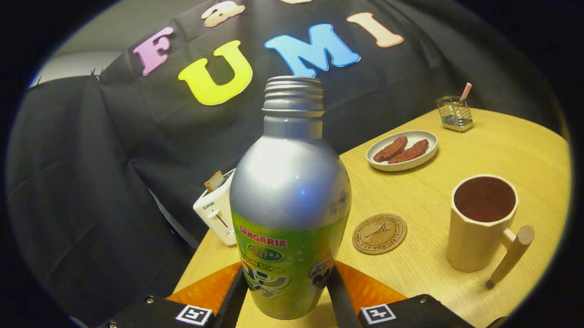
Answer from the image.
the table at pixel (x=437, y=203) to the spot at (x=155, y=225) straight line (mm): 993
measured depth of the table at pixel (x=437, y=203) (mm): 254
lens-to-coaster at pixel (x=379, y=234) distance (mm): 262
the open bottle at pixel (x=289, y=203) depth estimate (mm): 75
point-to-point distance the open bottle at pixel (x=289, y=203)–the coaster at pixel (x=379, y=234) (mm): 255
